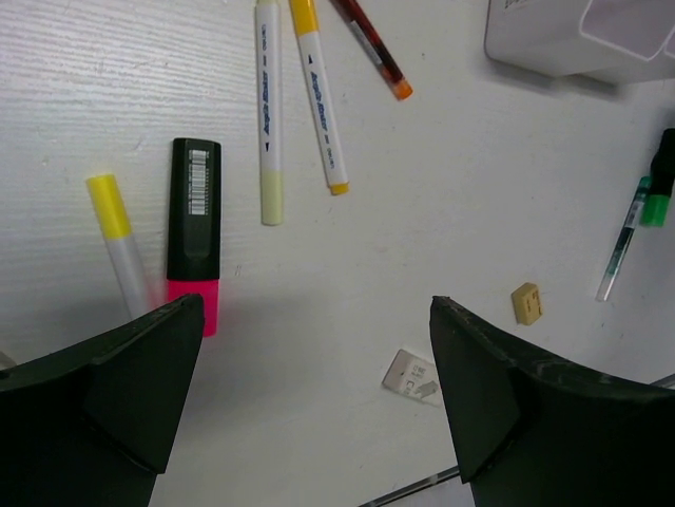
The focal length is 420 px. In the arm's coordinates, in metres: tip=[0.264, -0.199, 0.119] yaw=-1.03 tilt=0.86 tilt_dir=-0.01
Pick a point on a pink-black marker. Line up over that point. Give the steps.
Pink-black marker: pixel (195, 238)
Going straight down, the gripper lands at: (226, 258)
Offset right in the picture ≈ -0.020 m
Offset up in the picture ≈ 0.014 m
Picture right, in the arm's axes = (cos(yaw), sin(yaw)) = (cos(-1.03), sin(-1.03)) = (0.515, -0.857)
Picture up, in the arm's axes = (-sin(yaw), cos(yaw)) = (0.857, 0.515)
Move = offset right × picture right + offset up × picture up = -0.020 × (0.515, -0.857) + 0.014 × (0.857, 0.515) = (0.002, 0.024) m
Target = tip + move = (0.264, -0.199) + (0.002, 0.024) = (0.266, -0.175) m
Length of the move = √(0.002² + 0.024²) = 0.024 m
Lined up to begin with (within 0.02 m)? 0.024 ≥ 0.02, so no
